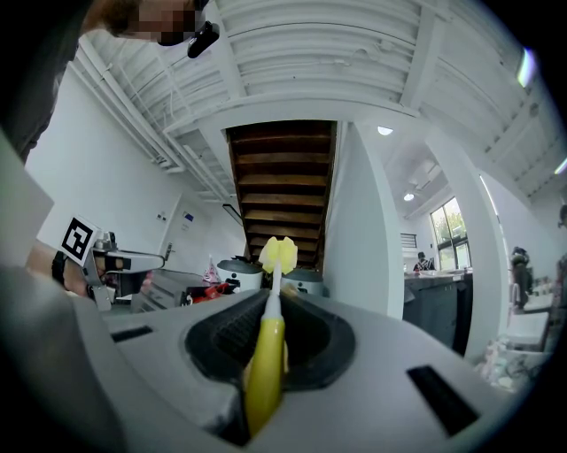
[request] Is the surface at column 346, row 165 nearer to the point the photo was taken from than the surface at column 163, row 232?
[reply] yes
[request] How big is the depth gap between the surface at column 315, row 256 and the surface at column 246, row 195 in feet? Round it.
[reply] 1 ft
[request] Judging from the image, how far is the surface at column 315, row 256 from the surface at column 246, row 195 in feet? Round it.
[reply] 5 ft
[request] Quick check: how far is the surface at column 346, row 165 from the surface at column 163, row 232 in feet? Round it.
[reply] 9 ft
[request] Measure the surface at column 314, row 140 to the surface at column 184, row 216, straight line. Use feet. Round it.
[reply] 8 ft
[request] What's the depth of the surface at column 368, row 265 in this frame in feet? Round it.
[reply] 2 ft
